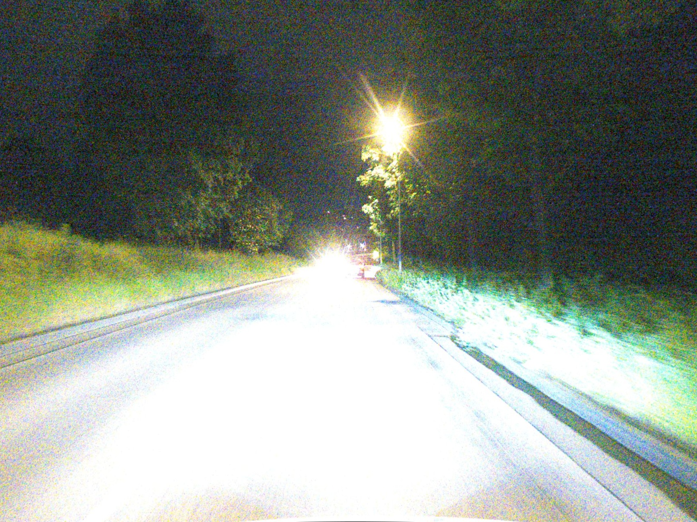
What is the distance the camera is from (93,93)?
3397 centimetres

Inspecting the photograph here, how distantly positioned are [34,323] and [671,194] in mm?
19020

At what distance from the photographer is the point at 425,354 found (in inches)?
445

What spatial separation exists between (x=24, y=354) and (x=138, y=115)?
21.6 metres

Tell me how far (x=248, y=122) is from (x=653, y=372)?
33.0 meters

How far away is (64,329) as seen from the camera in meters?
13.4

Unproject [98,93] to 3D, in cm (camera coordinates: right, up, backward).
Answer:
(-1205, 768, -3390)

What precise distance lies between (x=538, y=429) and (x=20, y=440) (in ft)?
14.8

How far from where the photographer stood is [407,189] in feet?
122

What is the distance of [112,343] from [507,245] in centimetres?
3705

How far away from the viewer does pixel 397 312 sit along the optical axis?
20.3 m

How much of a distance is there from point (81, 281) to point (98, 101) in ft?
65.4

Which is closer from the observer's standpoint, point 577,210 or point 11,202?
point 577,210

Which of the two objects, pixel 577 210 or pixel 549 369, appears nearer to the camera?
pixel 549 369

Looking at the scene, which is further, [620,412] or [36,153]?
[36,153]

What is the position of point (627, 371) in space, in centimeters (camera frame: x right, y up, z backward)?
(264, -100, -664)

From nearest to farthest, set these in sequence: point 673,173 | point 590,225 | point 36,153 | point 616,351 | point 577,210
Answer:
point 616,351 → point 673,173 → point 577,210 → point 590,225 → point 36,153

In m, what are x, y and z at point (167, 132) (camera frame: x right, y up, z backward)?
(-8.26, 5.61, -32.13)

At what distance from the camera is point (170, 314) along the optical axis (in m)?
19.4

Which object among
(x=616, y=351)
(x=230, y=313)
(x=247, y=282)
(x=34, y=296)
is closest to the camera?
(x=616, y=351)

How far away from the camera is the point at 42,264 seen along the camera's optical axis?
62.9 ft

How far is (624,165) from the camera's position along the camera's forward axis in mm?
23074

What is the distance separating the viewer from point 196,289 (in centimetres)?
2610
